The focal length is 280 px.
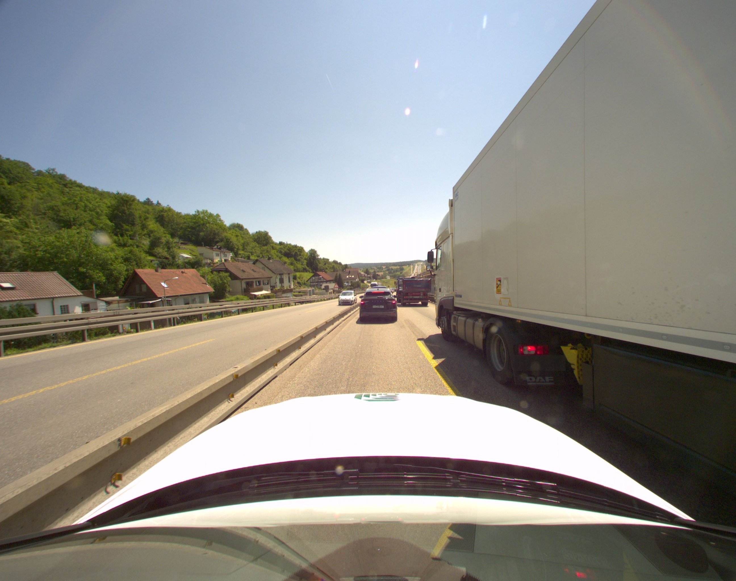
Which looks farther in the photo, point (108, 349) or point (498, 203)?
point (108, 349)

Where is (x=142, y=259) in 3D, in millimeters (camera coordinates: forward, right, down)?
(51868, -43483, -5523)

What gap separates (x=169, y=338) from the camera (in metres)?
9.27

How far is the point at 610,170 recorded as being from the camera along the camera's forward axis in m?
2.24

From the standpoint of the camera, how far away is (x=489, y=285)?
181 inches

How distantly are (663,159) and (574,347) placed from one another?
2630 mm

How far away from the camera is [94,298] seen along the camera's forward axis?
116 feet

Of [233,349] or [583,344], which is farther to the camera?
[233,349]

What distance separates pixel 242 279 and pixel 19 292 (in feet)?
102

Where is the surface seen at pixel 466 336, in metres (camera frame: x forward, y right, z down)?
(5.93, 2.01, 1.00)

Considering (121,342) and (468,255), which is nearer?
(468,255)

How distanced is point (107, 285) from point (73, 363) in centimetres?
5160

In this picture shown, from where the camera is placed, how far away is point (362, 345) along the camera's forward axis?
7.51 metres

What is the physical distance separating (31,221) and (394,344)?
74.2 meters

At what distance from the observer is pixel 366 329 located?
10623 millimetres

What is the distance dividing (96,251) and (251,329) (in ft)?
162

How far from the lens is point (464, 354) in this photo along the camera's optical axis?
6.50 metres

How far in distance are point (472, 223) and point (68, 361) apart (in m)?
9.40

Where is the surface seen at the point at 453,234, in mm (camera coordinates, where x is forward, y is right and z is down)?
(6818, 1987, -1324)

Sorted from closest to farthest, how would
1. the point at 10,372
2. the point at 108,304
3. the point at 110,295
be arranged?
1. the point at 10,372
2. the point at 108,304
3. the point at 110,295

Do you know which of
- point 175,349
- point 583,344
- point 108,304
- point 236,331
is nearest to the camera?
point 583,344

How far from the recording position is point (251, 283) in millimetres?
63163

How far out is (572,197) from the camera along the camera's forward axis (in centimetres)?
266
